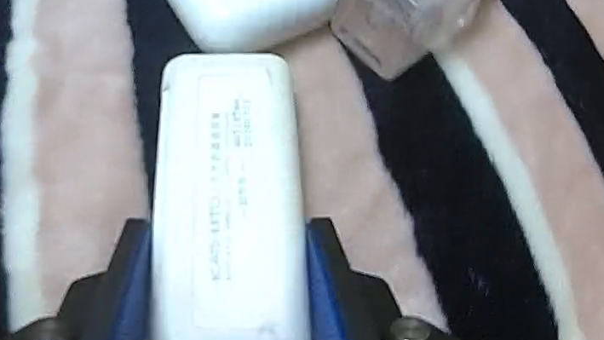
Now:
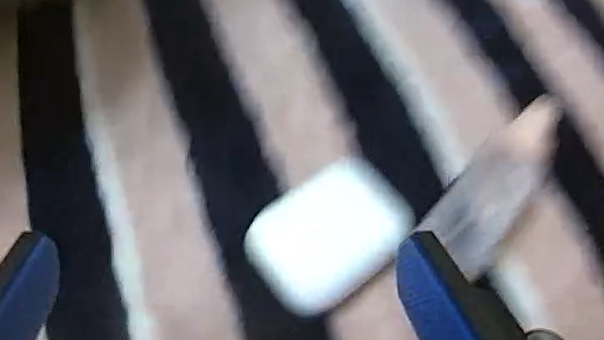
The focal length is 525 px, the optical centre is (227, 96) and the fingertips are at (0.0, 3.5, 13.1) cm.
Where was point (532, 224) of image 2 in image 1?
[481, 33]
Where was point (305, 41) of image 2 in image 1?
out of view
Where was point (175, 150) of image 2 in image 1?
out of view
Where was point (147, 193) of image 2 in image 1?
out of view
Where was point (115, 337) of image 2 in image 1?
out of view
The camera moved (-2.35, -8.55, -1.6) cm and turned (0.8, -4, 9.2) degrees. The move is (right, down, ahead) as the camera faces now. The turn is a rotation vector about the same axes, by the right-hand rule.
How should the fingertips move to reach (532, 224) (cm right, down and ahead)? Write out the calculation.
Match in image 1: (481, 33)
Lens distortion: too large to triangulate
Estimated depth ≈ 17.9 cm
Right of the camera ≈ 12.1 cm
Down from the camera ≈ 5.1 cm
Offset = (right, down, depth) - fingertips = (12.1, 5.1, 17.9) - (0.0, 3.5, 13.1) = (12.1, 1.6, 4.8) cm
Is that point where the fingertips would close? no
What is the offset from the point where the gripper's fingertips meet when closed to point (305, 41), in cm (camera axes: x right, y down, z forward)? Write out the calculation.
Match in image 1: out of view, so can't triangulate
Estimated depth ≈ 23.9 cm
Right of the camera = (x - centre x) · depth / focal length = (305 - 227) · 23.9 / 525 = 3.6 cm
Down from the camera = (y - centre y) · depth / focal length = (41 - 96) · 23.9 / 525 = -2.5 cm
Offset = (right, down, depth) - fingertips = (3.6, -2.5, 23.9) - (0.0, 3.5, 13.1) = (3.6, -6.0, 10.8) cm
Is that point where the fingertips would close? no
